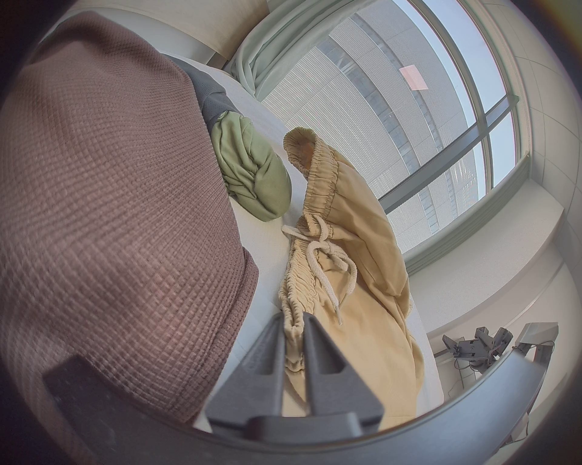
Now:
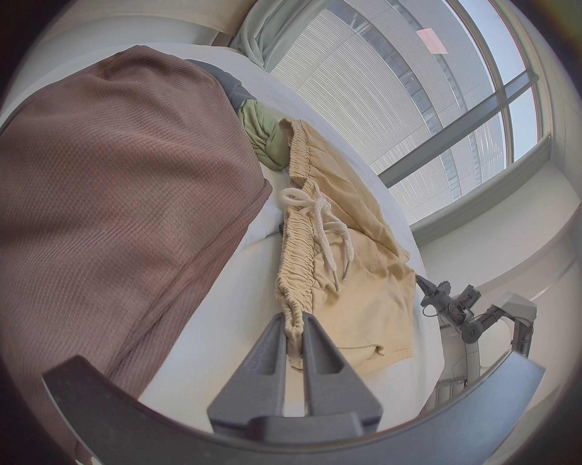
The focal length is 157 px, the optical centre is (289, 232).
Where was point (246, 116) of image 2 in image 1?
[225, 134]
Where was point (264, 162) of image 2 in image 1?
[249, 207]
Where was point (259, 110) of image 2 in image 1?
[247, 127]
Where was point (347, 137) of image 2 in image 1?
hidden
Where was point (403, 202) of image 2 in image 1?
hidden
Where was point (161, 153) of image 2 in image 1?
moved
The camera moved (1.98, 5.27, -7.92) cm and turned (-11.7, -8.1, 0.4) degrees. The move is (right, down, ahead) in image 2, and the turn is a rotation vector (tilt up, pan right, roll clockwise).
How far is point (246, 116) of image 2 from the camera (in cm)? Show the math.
In image 1: (225, 134)
Lens distortion: too large to triangulate
Estimated depth ≈ 18.9 cm
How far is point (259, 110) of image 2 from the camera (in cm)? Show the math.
In image 1: (247, 127)
Lens distortion: too large to triangulate
Estimated depth ≈ 19.8 cm
